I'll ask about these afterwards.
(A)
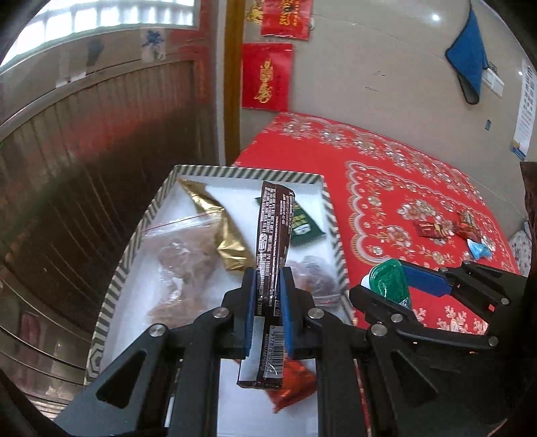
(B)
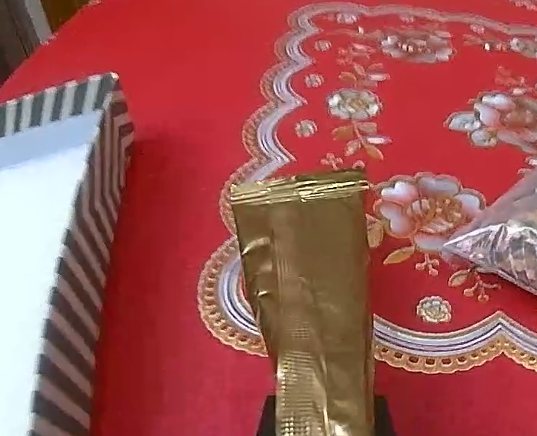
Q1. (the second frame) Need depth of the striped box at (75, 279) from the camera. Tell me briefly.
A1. It's about 5.6 inches away.

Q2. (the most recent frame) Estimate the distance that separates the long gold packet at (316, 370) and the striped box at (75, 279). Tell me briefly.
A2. Somewhere around 3.5 inches.

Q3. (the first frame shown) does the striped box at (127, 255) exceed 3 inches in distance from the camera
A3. Yep

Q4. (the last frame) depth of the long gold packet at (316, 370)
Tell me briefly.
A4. The long gold packet at (316, 370) sits about 3.6 inches away.

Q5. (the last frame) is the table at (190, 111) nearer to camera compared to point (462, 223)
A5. Nope

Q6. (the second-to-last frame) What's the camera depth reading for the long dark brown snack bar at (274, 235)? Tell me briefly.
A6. About 5.3 inches from the camera.

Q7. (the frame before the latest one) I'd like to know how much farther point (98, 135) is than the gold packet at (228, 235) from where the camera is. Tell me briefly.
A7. My estimate is 1.5 inches.

